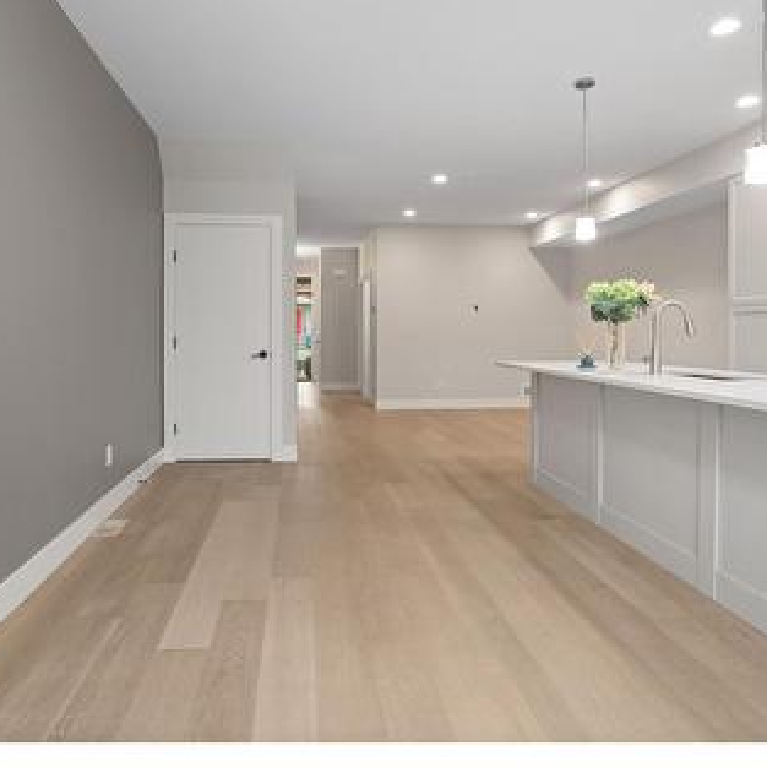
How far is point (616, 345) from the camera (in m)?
3.887
